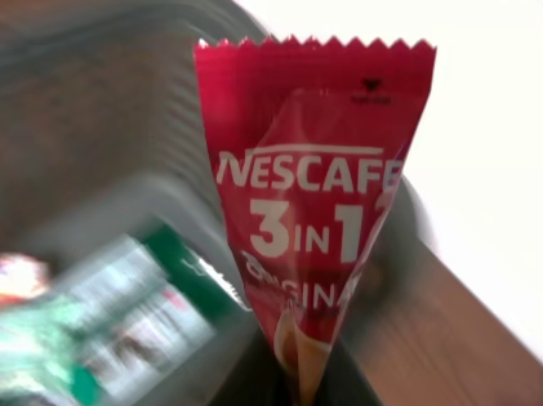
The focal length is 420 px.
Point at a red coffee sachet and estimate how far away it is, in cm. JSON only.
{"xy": [311, 105], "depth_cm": 7.1}
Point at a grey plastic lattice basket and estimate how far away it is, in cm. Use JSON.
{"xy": [27, 119], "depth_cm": 31.9}
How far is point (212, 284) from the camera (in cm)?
47.5
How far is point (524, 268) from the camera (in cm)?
56.0
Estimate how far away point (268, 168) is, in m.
0.07
